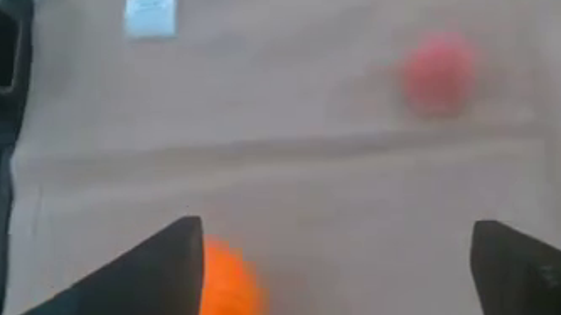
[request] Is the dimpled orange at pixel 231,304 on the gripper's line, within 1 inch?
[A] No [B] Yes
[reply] A
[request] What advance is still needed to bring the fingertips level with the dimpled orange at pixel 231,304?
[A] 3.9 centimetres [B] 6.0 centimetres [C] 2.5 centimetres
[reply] B
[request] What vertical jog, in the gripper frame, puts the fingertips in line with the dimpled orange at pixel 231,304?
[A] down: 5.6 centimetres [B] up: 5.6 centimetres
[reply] A
